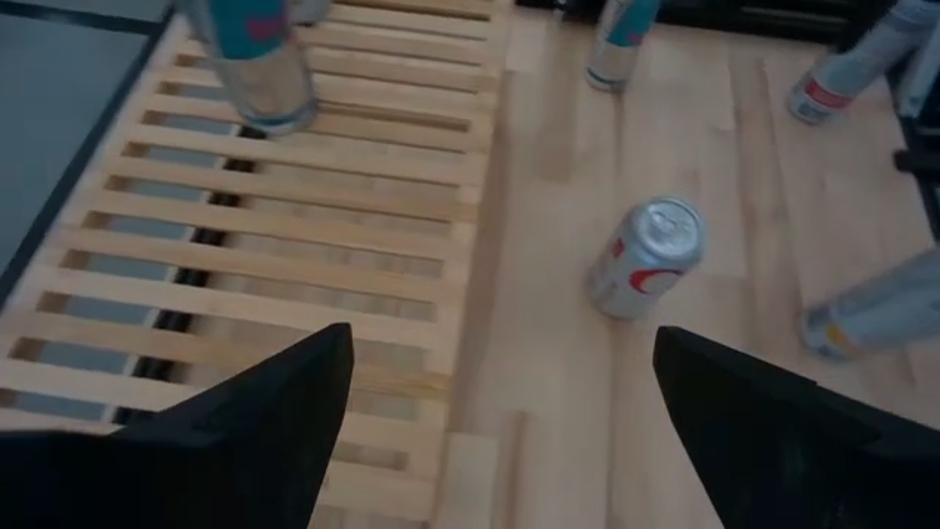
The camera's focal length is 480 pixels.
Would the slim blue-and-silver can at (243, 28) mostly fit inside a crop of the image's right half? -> no
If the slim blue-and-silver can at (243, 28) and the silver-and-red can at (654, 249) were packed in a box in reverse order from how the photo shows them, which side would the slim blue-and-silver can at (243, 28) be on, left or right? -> right
